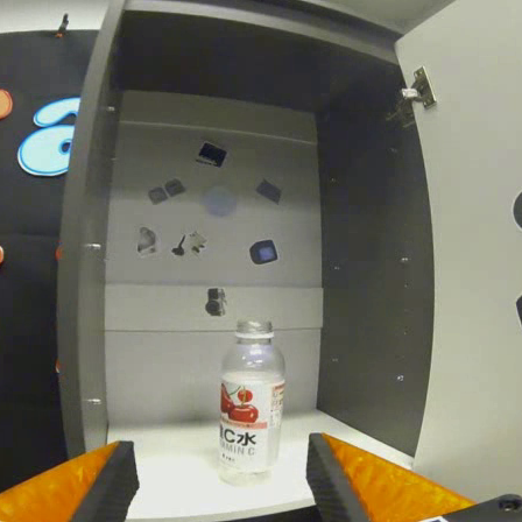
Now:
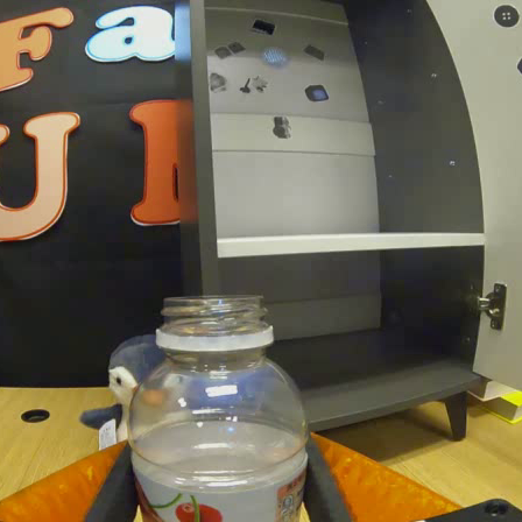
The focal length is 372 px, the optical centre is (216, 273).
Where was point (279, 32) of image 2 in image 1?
[230, 162]
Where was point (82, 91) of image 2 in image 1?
[9, 213]
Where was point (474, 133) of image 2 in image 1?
[439, 361]
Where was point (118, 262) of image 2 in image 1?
[41, 410]
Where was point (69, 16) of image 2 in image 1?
[7, 104]
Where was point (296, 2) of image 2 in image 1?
[258, 118]
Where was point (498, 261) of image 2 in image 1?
hidden
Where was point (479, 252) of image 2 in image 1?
hidden
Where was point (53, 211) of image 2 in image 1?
out of view
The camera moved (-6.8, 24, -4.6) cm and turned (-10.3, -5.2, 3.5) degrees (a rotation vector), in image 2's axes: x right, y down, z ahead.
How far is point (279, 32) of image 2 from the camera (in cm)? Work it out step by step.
Match in image 1: (230, 162)
Lens distortion: too large to triangulate
Estimated depth ≈ 60.5 cm
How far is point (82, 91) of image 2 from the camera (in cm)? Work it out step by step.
Match in image 1: (9, 213)
Lens distortion: too large to triangulate
Estimated depth ≈ 74.1 cm
